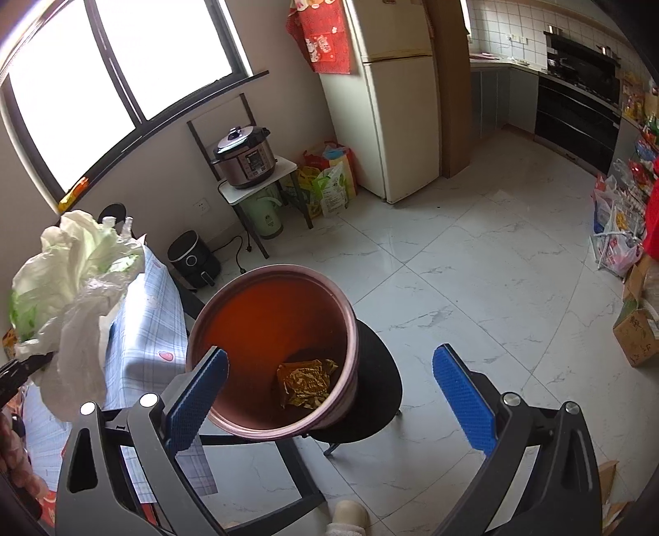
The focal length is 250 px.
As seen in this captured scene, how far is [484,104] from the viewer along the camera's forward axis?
1477mm

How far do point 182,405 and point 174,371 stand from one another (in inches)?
12.78

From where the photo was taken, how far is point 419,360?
0.914 m

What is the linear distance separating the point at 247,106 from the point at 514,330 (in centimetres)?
178.8

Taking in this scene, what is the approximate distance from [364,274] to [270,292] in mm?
864

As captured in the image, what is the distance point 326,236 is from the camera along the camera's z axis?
145.7 centimetres

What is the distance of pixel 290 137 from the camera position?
1.472 meters

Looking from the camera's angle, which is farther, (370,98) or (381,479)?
(370,98)

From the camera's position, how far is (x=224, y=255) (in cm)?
159.9

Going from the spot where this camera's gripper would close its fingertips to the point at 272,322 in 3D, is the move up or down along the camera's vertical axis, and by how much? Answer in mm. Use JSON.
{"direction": "down", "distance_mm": 50}

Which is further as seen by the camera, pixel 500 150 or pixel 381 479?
pixel 500 150

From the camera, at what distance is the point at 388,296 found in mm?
1125

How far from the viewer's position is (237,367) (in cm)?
40.9

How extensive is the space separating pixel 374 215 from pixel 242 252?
0.853 meters

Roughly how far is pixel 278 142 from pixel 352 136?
1.572 feet

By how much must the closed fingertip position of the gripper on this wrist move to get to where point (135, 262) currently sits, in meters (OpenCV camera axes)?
(-0.182, -0.048, 0.058)

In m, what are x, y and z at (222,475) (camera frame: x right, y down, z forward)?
(-0.443, 0.840, 0.742)

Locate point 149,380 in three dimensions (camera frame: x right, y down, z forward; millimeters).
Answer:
(-265, 157, 283)

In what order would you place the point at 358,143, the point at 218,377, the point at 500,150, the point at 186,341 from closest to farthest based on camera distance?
the point at 218,377, the point at 186,341, the point at 358,143, the point at 500,150

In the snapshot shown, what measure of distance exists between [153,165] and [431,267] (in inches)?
62.80

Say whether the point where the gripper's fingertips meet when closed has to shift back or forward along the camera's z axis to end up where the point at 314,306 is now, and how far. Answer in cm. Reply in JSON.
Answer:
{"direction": "forward", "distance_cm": 27.3}

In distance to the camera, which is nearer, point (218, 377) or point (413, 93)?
point (218, 377)

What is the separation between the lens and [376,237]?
1.358 m

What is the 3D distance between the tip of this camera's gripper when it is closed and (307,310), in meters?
0.293

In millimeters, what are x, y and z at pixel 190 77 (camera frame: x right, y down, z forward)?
(-821, -1178, 1003)

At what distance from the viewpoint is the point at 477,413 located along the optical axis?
0.066m

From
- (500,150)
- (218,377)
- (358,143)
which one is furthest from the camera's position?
(500,150)
